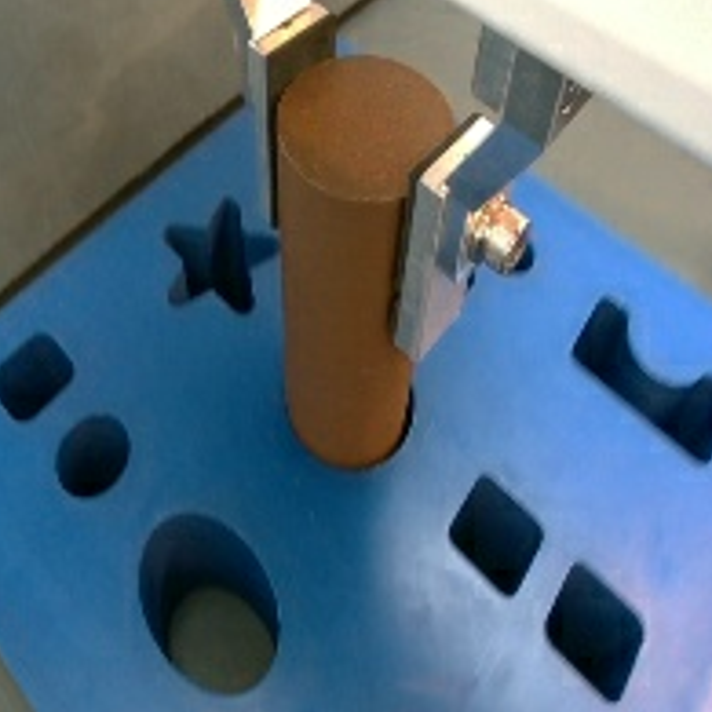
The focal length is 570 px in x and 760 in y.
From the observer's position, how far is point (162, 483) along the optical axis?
17.2 cm

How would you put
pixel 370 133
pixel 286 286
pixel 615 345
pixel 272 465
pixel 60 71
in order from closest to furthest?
pixel 370 133 → pixel 286 286 → pixel 272 465 → pixel 615 345 → pixel 60 71

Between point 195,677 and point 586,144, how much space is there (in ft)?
1.003

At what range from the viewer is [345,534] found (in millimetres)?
170

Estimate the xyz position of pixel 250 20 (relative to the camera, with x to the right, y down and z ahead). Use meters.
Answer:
(-0.025, -0.059, 0.133)

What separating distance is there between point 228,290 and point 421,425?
0.104 metres

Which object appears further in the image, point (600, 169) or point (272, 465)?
point (600, 169)

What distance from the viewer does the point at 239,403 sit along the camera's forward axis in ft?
0.615

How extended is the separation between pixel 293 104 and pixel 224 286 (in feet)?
0.389

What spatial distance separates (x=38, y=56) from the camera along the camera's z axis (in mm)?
266

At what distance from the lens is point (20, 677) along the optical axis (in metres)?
0.143

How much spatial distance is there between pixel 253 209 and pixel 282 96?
0.092 m

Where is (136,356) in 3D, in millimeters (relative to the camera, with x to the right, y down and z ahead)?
(-75, 0, 192)

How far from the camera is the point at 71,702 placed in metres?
0.142

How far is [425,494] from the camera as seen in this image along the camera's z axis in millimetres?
179

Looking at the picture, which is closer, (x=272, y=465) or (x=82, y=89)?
(x=272, y=465)

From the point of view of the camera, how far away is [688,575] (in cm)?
17.5

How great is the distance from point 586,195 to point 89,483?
0.914ft

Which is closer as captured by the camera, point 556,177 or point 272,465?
point 272,465

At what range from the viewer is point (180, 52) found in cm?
31.4

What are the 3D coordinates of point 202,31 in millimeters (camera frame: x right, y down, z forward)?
(-88, -139, 321)

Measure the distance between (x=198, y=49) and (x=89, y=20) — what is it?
61 millimetres

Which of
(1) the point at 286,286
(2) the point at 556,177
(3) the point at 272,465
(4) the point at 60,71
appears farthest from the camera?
(2) the point at 556,177
